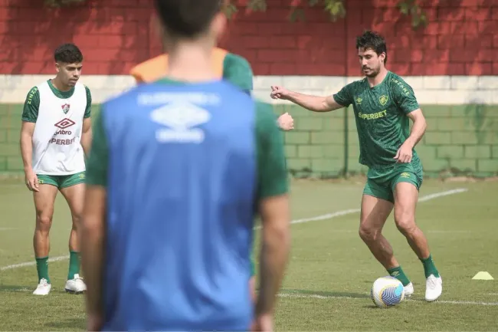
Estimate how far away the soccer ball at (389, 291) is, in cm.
1693.7
